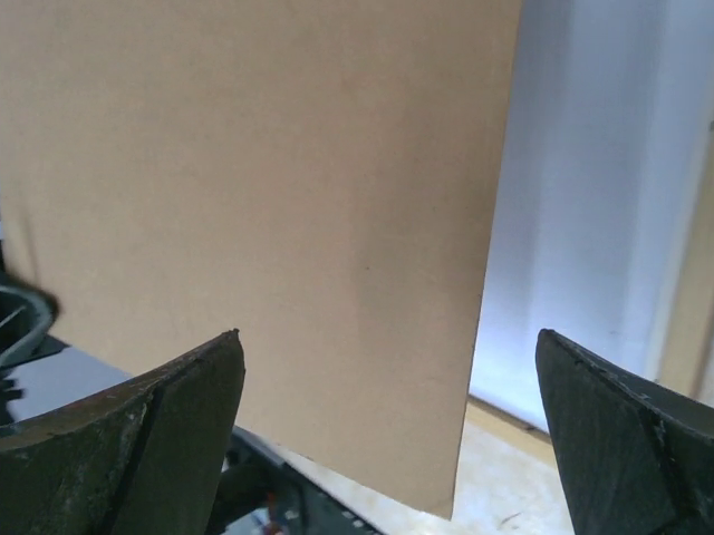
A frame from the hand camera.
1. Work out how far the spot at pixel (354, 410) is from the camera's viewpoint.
19.8 centimeters
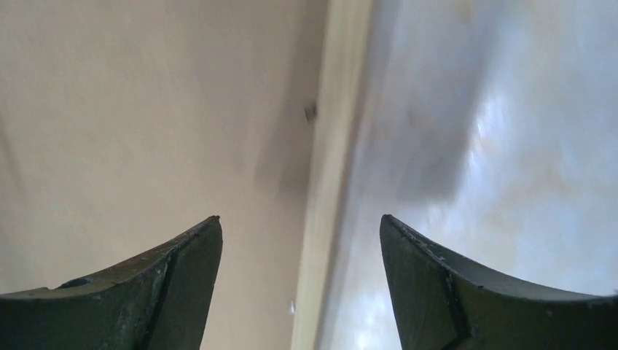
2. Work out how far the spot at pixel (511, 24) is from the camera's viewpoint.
11.4 centimeters
